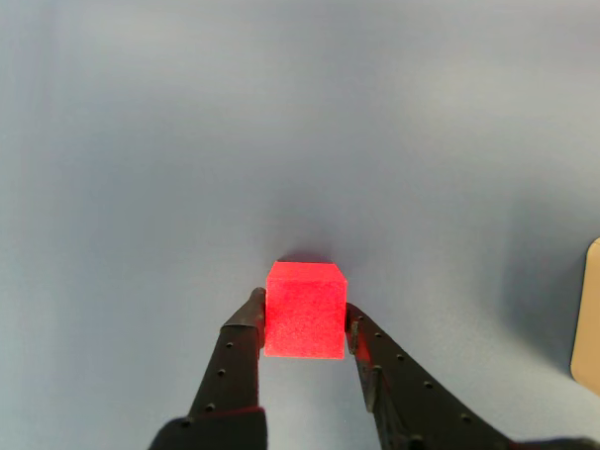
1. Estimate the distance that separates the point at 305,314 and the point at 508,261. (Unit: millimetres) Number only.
144
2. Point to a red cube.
303,308
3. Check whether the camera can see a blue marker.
No
